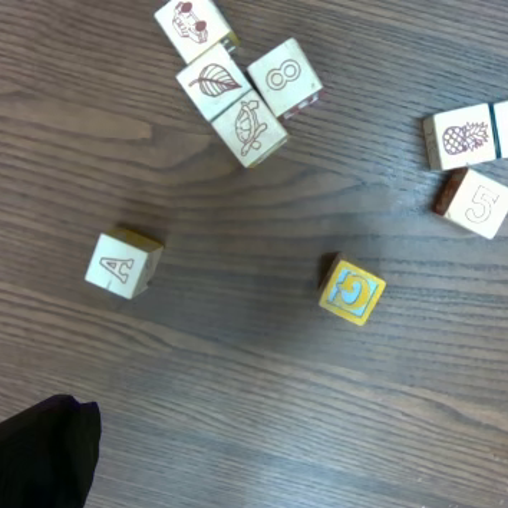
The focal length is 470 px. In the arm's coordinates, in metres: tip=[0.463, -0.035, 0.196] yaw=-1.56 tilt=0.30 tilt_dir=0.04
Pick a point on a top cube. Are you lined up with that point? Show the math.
Top cube: pixel (197, 40)
Going straight down, the gripper lands at: (313, 264)
Error right in the picture ≈ -0.063 m
Error up in the picture ≈ 0.124 m
Picture right, in the arm's axes = (cos(yaw), sin(yaw)) = (cos(-1.56), sin(-1.56)) = (0.011, -1.000)
Picture up, in the arm's axes = (-sin(yaw), cos(yaw)) = (1.000, 0.011)
Move = error right × picture right + error up × picture up = -0.063 × (0.011, -1.000) + 0.124 × (1.000, 0.011) = (0.123, 0.064) m
New position = tip + move = (0.463, -0.035) + (0.123, 0.064) = (0.586, 0.029) m
Length of the move = √(0.123² + 0.064²) = 0.139 m
Lined up (within 0.02 m)? 0.139 ≥ 0.02, so no
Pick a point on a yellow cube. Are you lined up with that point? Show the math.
Yellow cube: pixel (353, 287)
Going straight down, the gripper lands at: (313, 264)
Error right in the picture ≈ 0.023 m
Error up in the picture ≈ -0.008 m
Picture right, in the arm's axes = (cos(yaw), sin(yaw)) = (cos(-1.56), sin(-1.56)) = (0.011, -1.000)
Picture up, in the arm's axes = (-sin(yaw), cos(yaw)) = (1.000, 0.011)
Move = error right × picture right + error up × picture up = 0.023 × (0.011, -1.000) + (-0.008) × (1.000, 0.011) = (-0.008, -0.023) m
New position = tip + move = (0.463, -0.035) + (-0.008, -0.023) = (0.455, -0.058) m
Length of the move = √((-0.008)² + (-0.023)²) = 0.024 m
Lined up (within 0.02 m)? 0.024 ≥ 0.02, so no
